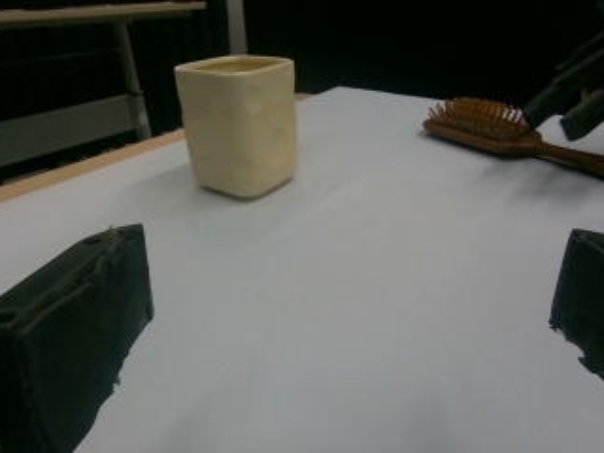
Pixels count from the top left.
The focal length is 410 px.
<question>the cup, width
(a) 5.9 centimeters
(b) 9.6 centimeters
(c) 15.8 centimeters</question>
<answer>(b)</answer>
<question>Find the depth of the cup.
(a) 70.4 centimeters
(b) 32.8 centimeters</question>
<answer>(b)</answer>
<question>Checking: how far is the brush at pixel column 497, row 121 from the cup at pixel column 236, row 121?
(a) 43.6 centimeters
(b) 29.3 centimeters</question>
<answer>(b)</answer>
